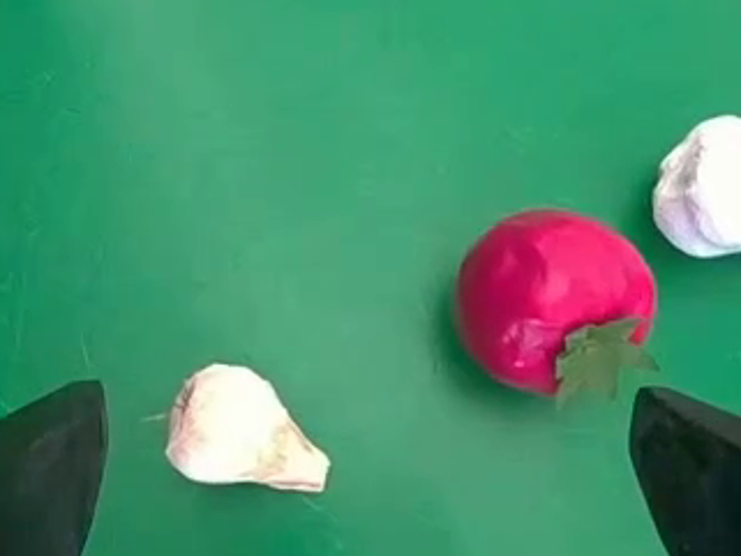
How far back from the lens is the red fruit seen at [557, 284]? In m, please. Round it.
Roughly 0.25 metres from the viewpoint.

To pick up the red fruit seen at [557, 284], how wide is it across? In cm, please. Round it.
Close to 7 centimetres.

